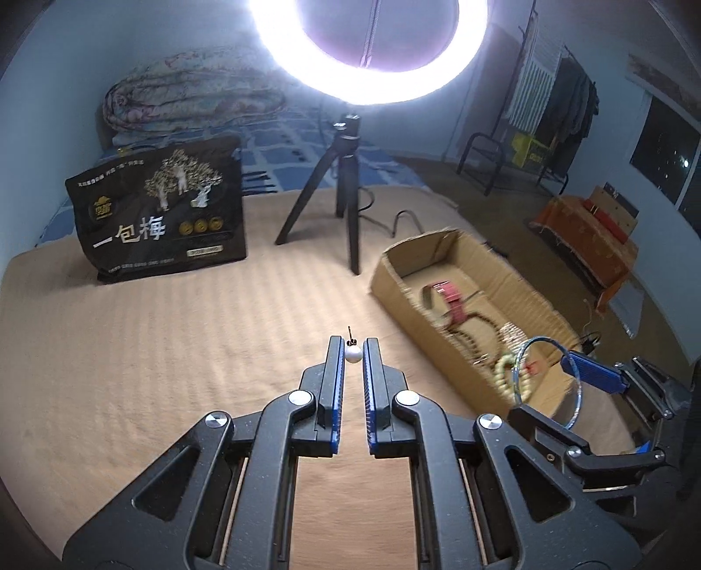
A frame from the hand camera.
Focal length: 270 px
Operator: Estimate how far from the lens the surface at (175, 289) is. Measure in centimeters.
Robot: 28.1
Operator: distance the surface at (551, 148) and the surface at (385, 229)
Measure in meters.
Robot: 2.360
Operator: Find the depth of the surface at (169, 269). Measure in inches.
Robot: 11.6
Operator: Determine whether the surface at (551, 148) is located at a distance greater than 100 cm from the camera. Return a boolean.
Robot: true
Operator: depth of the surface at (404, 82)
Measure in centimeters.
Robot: 23.8
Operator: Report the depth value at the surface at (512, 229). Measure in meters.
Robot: 1.358
